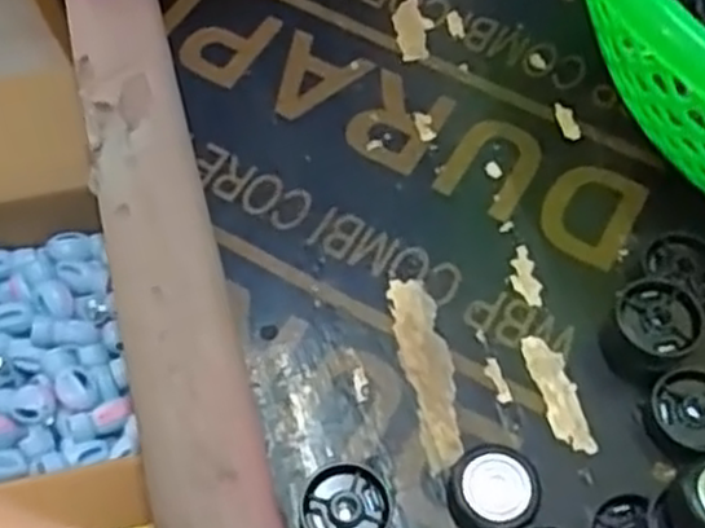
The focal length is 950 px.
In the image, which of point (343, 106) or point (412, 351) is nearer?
point (412, 351)

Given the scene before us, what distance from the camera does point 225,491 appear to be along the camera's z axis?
0.252 metres

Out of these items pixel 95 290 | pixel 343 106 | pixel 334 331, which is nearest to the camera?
pixel 334 331

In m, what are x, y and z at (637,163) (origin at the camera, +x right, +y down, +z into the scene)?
(0.095, -0.033, 0.321)

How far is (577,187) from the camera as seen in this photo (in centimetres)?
31.5

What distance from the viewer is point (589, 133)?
327 mm

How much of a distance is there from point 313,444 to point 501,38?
6.52 inches

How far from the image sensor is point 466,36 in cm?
34.5

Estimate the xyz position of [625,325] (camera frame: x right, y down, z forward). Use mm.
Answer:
(78, 18, 277)

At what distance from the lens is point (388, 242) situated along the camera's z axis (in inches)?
11.91

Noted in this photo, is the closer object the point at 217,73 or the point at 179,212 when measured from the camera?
the point at 179,212

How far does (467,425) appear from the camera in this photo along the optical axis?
0.897 ft

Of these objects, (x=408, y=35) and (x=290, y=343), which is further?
(x=408, y=35)

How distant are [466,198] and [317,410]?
8.8cm

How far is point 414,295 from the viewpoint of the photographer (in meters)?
0.294

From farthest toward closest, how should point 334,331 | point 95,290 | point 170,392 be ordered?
point 95,290
point 334,331
point 170,392

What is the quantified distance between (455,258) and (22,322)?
2.410ft

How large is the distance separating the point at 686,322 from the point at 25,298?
2.627 ft

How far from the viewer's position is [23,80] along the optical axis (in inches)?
38.19

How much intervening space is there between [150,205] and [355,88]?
8.4 centimetres

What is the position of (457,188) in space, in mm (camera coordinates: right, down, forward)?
(34, -25, 313)

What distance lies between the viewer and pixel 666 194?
31.2 centimetres

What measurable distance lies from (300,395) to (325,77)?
0.119 m
